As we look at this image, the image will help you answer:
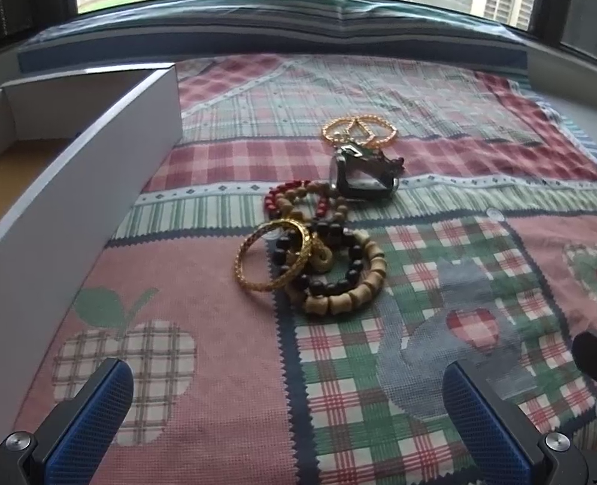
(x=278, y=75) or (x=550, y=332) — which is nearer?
(x=550, y=332)

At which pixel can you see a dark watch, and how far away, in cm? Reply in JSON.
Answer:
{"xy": [363, 172], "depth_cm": 40.7}

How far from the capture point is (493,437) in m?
0.073

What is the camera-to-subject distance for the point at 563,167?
47.6 centimetres

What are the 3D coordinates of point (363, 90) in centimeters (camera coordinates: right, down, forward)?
(11.1, -25.7, 58.1)

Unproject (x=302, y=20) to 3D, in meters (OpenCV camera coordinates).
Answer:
(0.012, -0.449, 0.650)

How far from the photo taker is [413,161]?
429 millimetres

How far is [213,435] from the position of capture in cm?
19.5

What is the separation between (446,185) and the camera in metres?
0.394

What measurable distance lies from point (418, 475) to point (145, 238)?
28.7cm

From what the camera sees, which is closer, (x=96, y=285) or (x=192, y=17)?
(x=96, y=285)

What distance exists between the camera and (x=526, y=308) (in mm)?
281

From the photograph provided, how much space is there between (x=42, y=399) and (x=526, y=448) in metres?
0.274

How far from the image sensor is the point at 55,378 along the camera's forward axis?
210mm

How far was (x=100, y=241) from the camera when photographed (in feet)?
0.965

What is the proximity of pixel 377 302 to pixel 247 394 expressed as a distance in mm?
124

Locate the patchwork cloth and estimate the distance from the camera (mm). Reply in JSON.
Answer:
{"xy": [200, 399], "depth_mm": 213}

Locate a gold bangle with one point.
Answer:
(271,255)

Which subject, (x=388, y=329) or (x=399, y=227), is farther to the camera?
(x=399, y=227)

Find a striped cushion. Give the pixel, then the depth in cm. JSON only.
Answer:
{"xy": [278, 28], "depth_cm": 65.3}

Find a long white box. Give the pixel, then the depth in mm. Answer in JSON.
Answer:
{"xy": [8, 243], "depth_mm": 179}

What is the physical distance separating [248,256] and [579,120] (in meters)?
0.885
